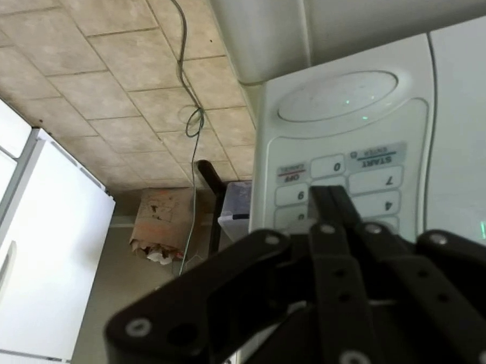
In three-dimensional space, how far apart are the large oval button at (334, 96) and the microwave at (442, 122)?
55 mm

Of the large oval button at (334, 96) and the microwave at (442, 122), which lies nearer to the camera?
The microwave

